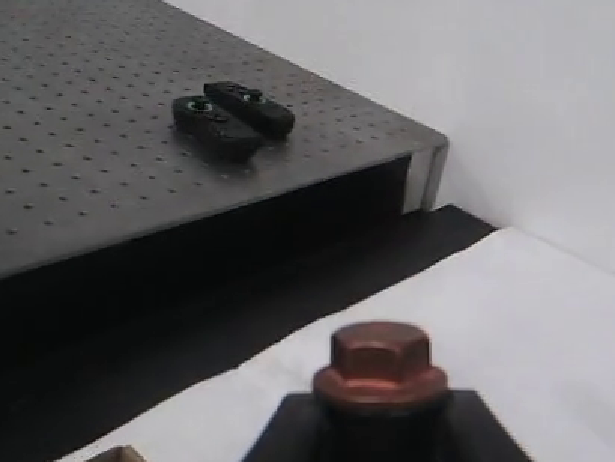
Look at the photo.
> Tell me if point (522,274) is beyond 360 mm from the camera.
Yep
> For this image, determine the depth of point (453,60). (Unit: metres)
0.657 m
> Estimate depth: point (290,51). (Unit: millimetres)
798 mm
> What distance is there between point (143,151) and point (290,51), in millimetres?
294 mm
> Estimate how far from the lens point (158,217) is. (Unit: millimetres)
479 mm
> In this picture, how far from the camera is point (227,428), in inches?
16.3 in
